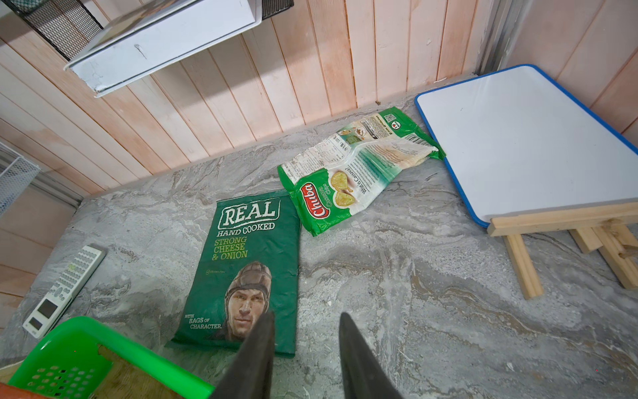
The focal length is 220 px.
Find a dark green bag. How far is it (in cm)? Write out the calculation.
Location: (244, 283)
Edges: (233, 347), (248, 196)
Span in the image = sqrt((248 - 233)^2 + (347 - 196)^2) = 152 px
True span: about 25.0 cm
Depth = focal length * true span / span in the image = 220 * 25.0 / 152 = 36.2 cm
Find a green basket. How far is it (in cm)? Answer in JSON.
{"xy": [63, 369], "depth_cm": 32.1}
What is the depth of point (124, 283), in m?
0.454
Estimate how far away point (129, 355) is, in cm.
26.0
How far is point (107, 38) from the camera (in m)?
0.322
